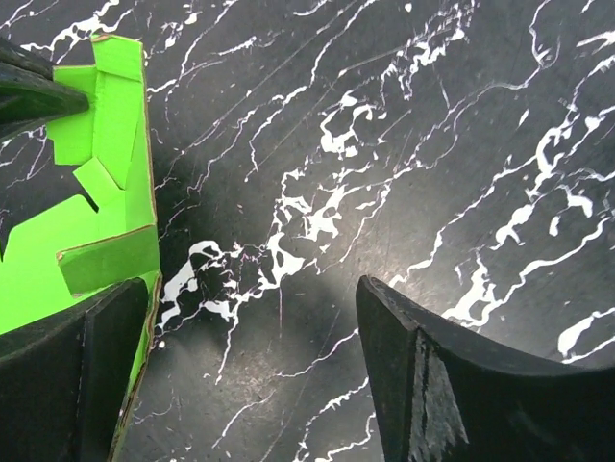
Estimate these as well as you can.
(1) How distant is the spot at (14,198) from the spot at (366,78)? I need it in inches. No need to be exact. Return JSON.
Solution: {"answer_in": 10}
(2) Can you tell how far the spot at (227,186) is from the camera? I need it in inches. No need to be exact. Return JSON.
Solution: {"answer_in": 11}
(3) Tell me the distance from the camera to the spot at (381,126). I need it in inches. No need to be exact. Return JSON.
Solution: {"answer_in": 11}
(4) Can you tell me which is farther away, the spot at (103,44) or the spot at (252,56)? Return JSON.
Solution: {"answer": "spot at (252,56)"}
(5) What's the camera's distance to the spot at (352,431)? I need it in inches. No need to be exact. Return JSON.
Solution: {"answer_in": 10}
